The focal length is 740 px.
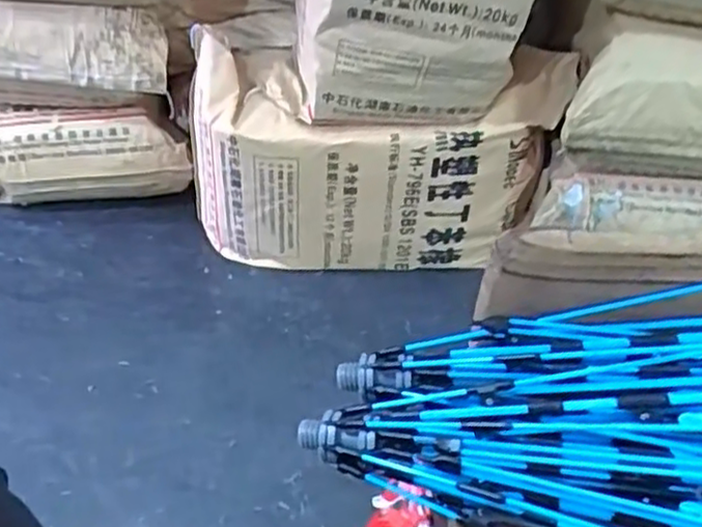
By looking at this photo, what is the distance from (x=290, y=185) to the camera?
1462mm

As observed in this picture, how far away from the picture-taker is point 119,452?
129.2cm

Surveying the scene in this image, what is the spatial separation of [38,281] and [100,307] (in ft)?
0.690

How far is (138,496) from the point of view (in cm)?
121.4

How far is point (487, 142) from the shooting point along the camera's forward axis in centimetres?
142.2

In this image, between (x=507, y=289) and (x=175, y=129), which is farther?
(x=175, y=129)

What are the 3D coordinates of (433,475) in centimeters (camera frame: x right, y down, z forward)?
(3.5, 8.8, 31.0)

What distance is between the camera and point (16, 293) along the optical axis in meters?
1.604

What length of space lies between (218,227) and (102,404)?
0.441 meters

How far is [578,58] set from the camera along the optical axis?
4.877 feet

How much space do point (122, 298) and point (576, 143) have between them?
3.080ft

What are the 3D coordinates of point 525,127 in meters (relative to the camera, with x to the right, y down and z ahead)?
(0.337, -0.264, 1.442)

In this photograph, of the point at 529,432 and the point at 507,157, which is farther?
the point at 507,157

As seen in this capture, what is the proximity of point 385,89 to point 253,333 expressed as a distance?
562mm

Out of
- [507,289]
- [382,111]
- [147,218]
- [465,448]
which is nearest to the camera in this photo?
[465,448]

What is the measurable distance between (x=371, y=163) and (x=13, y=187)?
88.1 centimetres

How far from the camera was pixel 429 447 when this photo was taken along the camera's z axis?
1.034 ft

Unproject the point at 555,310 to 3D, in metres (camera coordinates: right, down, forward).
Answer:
(0.096, 0.022, 0.349)

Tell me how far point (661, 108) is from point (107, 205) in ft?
4.054

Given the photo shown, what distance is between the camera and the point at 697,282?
34.1 cm

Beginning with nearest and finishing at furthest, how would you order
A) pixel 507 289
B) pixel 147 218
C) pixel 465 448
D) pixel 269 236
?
pixel 465 448 < pixel 507 289 < pixel 269 236 < pixel 147 218

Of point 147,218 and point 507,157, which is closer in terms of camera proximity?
point 507,157

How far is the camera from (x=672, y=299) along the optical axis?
1.132 ft
